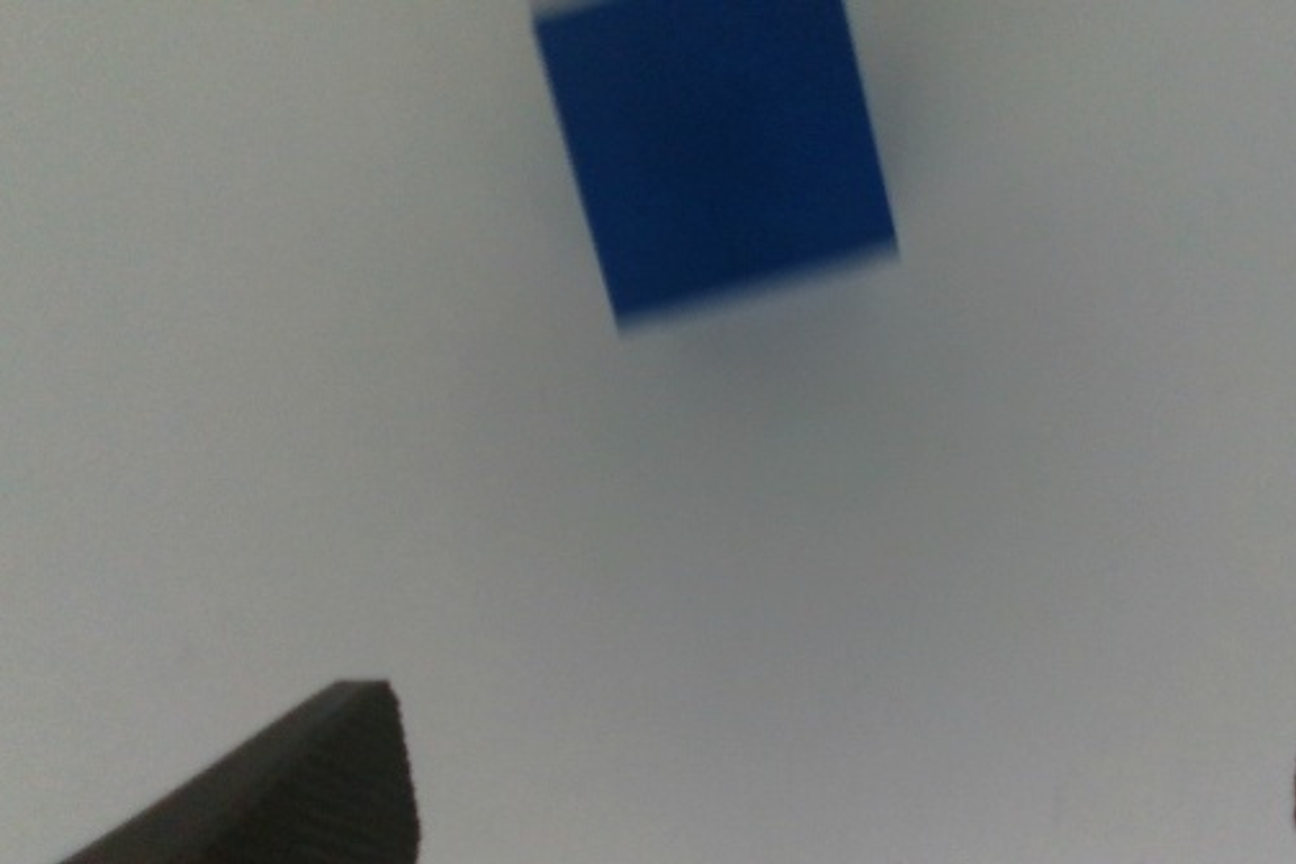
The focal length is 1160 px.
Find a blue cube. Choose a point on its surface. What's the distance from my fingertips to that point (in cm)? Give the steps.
Where the fingertips would meet: at (842, 766), depth: about 11.9 cm
Blue cube: at (716, 155), depth: about 18.9 cm
Forward = object depth - fingertip depth = 18.9 - 11.9 = 7.0 cm
Right of the fingertips: about -1.8 cm
Down from the fingertips: about -8.1 cm
Total distance = sqrt(forward^2 + right^2 + down^2) = sqrt(7.0^2 + (-1.8)^2 + (-8.1)^2) = 10.9 cm
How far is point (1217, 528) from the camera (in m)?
0.262
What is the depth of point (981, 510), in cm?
26.0
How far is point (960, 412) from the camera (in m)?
0.255
